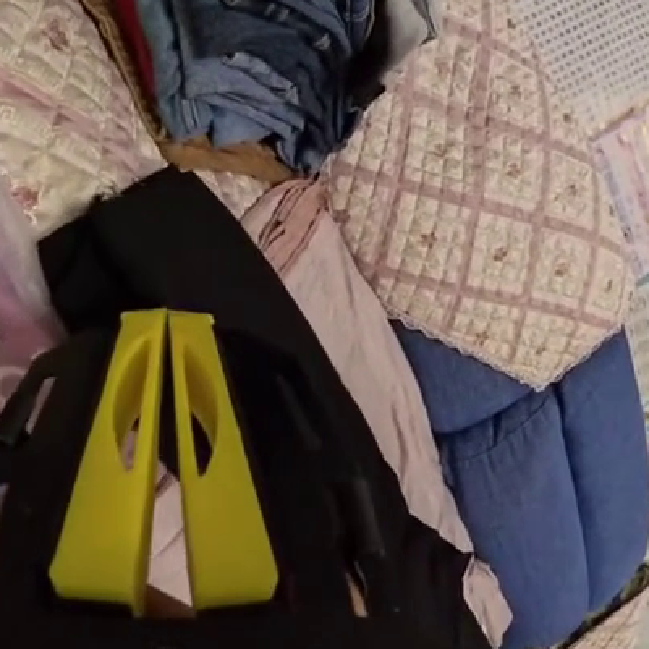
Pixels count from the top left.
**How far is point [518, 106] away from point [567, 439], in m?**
1.991 metres

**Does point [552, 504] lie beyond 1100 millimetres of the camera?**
yep

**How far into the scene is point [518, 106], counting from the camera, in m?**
2.243 metres

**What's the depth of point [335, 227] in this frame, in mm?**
2182 millimetres

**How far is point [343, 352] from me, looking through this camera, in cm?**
163.4 centimetres

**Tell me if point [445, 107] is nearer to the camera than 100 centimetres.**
nope

